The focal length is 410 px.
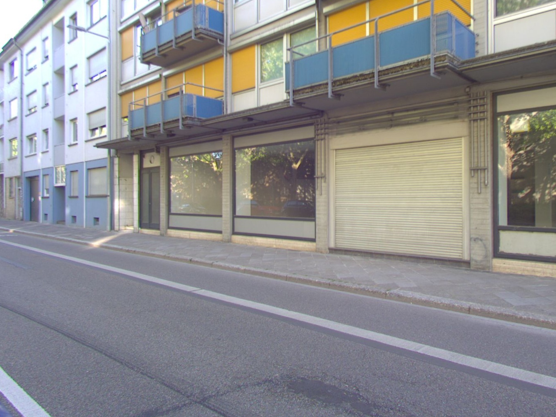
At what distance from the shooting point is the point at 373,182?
9.49m

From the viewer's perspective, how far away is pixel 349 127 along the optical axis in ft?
32.5

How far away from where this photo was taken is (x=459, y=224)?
8.07m

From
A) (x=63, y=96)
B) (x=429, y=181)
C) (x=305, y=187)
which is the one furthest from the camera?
(x=63, y=96)

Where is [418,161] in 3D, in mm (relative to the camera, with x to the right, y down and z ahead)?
(3053, -983, 8654)

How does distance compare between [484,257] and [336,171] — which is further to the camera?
[336,171]

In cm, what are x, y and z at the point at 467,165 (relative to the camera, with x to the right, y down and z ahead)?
(377, -83, 789)

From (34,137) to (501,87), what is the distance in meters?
29.5

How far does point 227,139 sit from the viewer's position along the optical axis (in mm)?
13252

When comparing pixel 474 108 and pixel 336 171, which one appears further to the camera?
pixel 336 171

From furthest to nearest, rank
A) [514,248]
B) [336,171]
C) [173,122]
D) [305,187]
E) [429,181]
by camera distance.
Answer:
[305,187]
[173,122]
[336,171]
[429,181]
[514,248]

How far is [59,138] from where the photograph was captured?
25895mm

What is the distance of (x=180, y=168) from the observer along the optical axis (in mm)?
16511

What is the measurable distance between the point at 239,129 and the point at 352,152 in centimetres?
419

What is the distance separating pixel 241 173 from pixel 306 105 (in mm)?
4383

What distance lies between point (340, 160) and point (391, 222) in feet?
6.62

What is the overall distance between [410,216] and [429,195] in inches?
24.0

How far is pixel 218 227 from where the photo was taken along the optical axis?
543 inches

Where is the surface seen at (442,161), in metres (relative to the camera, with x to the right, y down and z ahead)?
(3.41, -0.93, 8.24)

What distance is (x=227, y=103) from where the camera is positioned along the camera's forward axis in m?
13.2

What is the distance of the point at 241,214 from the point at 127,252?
144 inches

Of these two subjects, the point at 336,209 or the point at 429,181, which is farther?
the point at 336,209

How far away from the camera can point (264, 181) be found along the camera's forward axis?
19.6m
